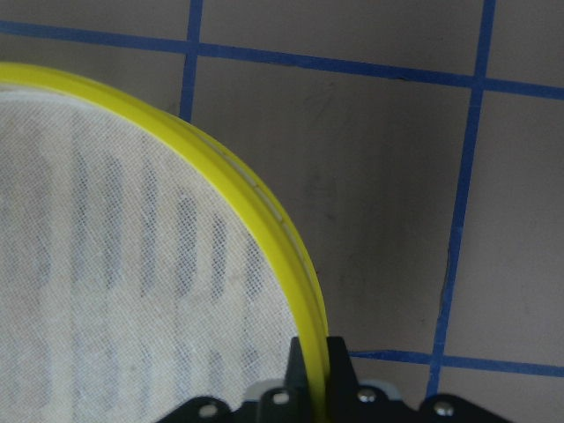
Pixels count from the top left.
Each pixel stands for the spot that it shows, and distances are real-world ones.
1. Estimate the distance that separates the spot at pixel <6, 85> and the spot at pixel <70, 315>.
Approx. 0.089 m
2. Tell me how far into the scene the spot at pixel <6, 85> sits, measured from the camera.
Approx. 0.133 m
3. For my depth test, please say which of the spot at pixel <175, 164> and the spot at pixel <354, 119> is the farther object.
The spot at pixel <354, 119>
4. Compared with the spot at pixel <506, 334>, is the spot at pixel <70, 315> closer to the camera? Reply YES or NO.
YES
5. Not the pixel distance, the real one: how far is the spot at pixel <354, 119> from the spot at pixel <506, 334>?
Approx. 0.229 m
6. Under 0.5 m from the camera, the spot at pixel <300, 184>? Reply YES or NO.
YES
7. I need to know if the spot at pixel <341, 72> is closer than 0.6 m to the camera. Reply YES or NO.
YES
